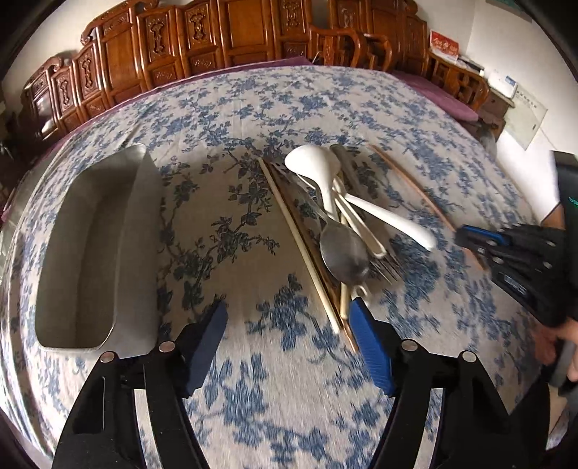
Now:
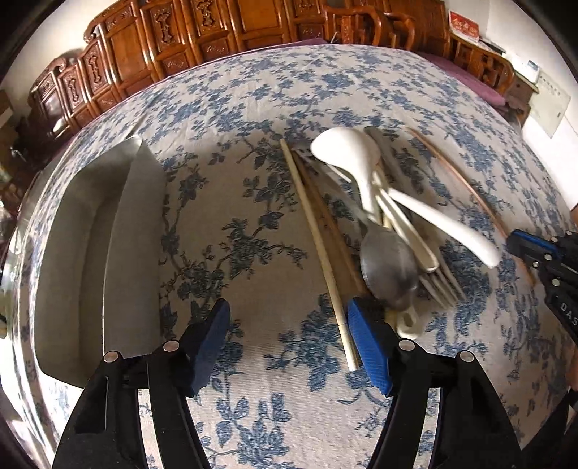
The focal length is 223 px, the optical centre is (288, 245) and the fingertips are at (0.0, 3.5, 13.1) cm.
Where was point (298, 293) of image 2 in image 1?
[272, 273]
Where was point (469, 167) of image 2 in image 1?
[423, 177]
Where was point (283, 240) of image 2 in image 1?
[260, 233]
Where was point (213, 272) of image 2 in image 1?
[203, 258]
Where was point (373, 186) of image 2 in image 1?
[333, 192]
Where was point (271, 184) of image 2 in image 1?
[251, 191]
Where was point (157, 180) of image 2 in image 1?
[156, 184]
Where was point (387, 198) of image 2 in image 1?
[344, 201]
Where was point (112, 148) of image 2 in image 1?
[114, 154]
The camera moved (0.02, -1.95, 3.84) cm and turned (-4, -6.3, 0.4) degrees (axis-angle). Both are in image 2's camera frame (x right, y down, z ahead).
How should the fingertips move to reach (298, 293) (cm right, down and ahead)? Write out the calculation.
Same point in image 1: (272, 273)
Lens distortion: small
Corrected for the turn = (272, 273) rotated by (4, 6.3, -0.4) degrees = (297, 257)
Disparity in y = 257 − 293 = -36 px
Pixels from centre = 257 − 245 = 12 px
Depth = (focal length × move down − pixels from centre × move ahead) / disparity = (223 × (-1.95) − 12 × 3.84) / (-36) = (-434.85 − 46.08) / (-36) = -480.93 / (-36) = 13.4 cm
Right of the camera = (x − centre x) × depth / focal length = (298 − 288) × 13.4 / 223 = 0.6 cm
Down from the camera = (y − centre y) × depth / focal length = (293 − 245) × 13.4 / 223 = 2.9 cm
From the fingertips = (right, down, depth) − fingertips = (0.6, 2.9, 13.4) − (0.0, 3.5, 13.1) = (0.6, -0.6, 0.3) cm
Between the fingers? yes
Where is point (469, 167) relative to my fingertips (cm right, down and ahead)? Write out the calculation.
Same point in image 1: (423, 177)
Lens distortion: too large to triangulate
Depth by eye ≈ 16.5 cm
Right of the camera ≈ 18.9 cm
Down from the camera ≈ -8.2 cm
From the fingertips = (right, down, depth) − fingertips = (18.9, -8.2, 16.5) − (0.0, 3.5, 13.1) = (18.9, -11.7, 3.4) cm
Between the fingers? no
